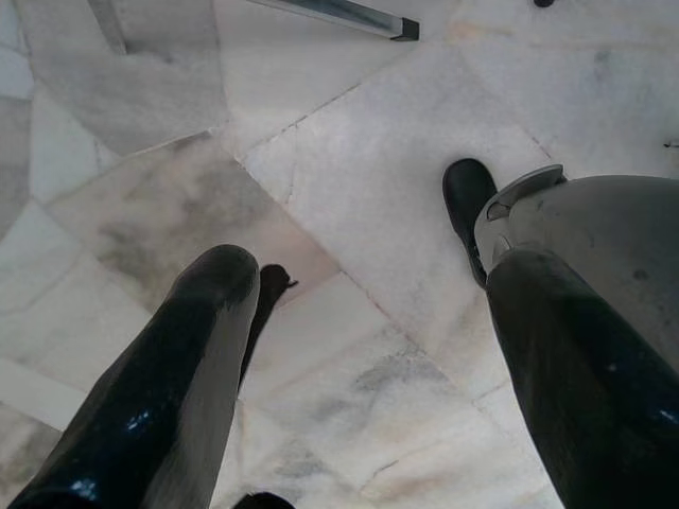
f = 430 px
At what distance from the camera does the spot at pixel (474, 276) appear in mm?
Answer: 608mm.
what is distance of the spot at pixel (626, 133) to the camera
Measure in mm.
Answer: 549mm.
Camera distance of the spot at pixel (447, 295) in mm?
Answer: 627mm.
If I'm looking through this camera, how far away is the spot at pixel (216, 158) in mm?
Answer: 619mm.
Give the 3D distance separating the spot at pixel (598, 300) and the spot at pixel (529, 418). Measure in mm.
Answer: 28mm.
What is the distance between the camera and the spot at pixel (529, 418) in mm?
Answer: 85mm.
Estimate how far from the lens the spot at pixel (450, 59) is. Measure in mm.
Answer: 554mm.
